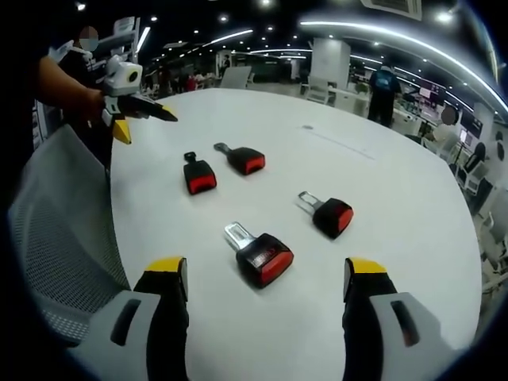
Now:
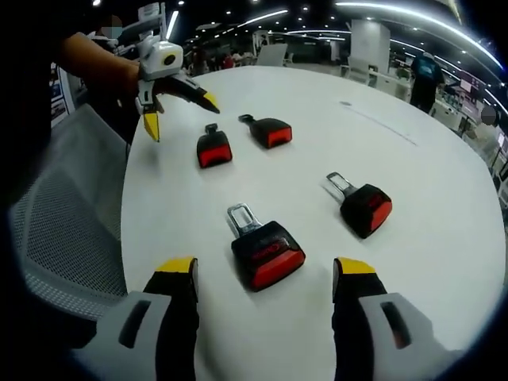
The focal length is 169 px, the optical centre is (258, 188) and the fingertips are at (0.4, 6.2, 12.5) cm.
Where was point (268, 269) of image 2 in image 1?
[270, 268]
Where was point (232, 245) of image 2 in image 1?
[237, 255]
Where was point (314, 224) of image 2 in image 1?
[294, 232]
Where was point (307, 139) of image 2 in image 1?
[277, 164]
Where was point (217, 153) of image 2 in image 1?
[204, 181]
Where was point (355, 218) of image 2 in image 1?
[325, 225]
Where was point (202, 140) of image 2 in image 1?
[187, 170]
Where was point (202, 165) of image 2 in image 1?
[191, 192]
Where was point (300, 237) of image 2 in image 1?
[285, 244]
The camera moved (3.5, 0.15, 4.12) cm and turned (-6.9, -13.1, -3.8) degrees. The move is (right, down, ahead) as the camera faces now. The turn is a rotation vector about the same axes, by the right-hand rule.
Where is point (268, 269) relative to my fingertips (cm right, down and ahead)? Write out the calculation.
Match in image 1: (270, 268)
Lens distortion: small
Without the rotation = (270, 268) rotated by (6.9, 13.1, 3.8) degrees = (304, 249)
Parallax in x = 304 - 268 = 36 px
Pixels from centre = 304 - 258 = 46 px
Depth = (focal length * move right - pixels from centre * move ahead) / parallax = (169 * 3.5 - 46 * 4.12) / 36 = (591.5 - 189.52) / 36 = 401.98 / 36 = 11.2 cm
Right of the camera ~ 0.7 cm
Down from the camera ~ 5.9 cm
From the fingertips = (right, down, depth) - fingertips = (0.7, 5.9, 11.2) - (0.4, 6.2, 12.5) = (0.3, -0.3, -1.3) cm
Between the fingers? yes
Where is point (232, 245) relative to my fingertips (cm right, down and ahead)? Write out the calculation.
Match in image 1: (237, 255)
Lens distortion: small
Without the rotation = (237, 255) rotated by (6.9, 13.1, 3.8) degrees = (272, 232)
Parallax in x = 272 - 232 = 40 px
Pixels from centre = 272 - 258 = 14 px
Depth = (focal length * move right - pixels from centre * move ahead) / parallax = (169 * 3.5 - 14 * 4.12) / 40 = (591.5 - 57.68) / 40 = 533.82 / 40 = 13.3 cm
Right of the camera ~ -2.1 cm
Down from the camera ~ 4.7 cm
From the fingertips = (right, down, depth) - fingertips = (-2.1, 4.7, 13.3) - (0.4, 6.2, 12.5) = (-2.5, -1.5, 0.8) cm
Between the fingers? maybe
